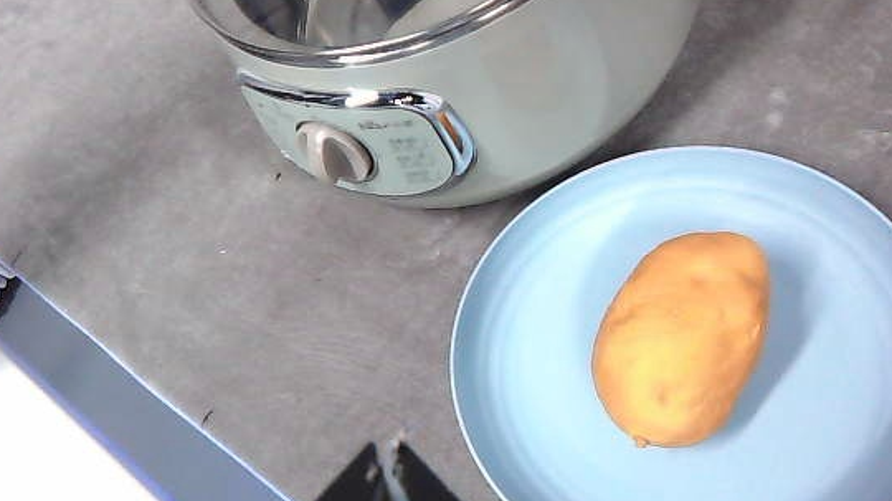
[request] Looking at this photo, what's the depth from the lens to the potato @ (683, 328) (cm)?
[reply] 28.7 cm
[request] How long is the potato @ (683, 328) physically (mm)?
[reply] 92 mm
